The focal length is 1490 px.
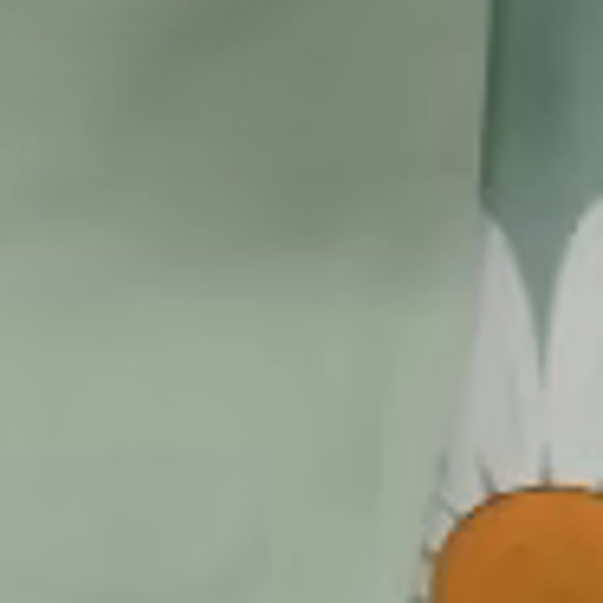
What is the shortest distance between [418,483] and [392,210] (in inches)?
1.64

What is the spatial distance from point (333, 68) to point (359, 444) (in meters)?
0.056

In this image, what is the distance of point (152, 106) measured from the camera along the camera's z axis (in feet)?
0.745

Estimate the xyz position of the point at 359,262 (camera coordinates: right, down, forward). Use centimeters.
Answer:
(0.8, -0.5, 22.4)

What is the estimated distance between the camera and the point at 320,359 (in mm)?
230

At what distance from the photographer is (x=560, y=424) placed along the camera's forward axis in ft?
0.722

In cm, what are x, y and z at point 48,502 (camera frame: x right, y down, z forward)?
(-4.3, 3.4, 25.5)

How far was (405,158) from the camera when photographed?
21.7cm

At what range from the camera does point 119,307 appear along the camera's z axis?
0.783 feet

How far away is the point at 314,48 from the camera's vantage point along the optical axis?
0.217m

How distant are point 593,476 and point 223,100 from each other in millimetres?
76

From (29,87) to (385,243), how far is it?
2.38 inches

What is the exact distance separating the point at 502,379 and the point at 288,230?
0.038 meters

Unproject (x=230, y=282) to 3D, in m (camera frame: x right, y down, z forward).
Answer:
(-0.011, -0.003, 0.231)

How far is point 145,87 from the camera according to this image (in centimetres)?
22.7

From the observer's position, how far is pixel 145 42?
0.225 m

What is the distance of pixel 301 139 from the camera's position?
22.1cm
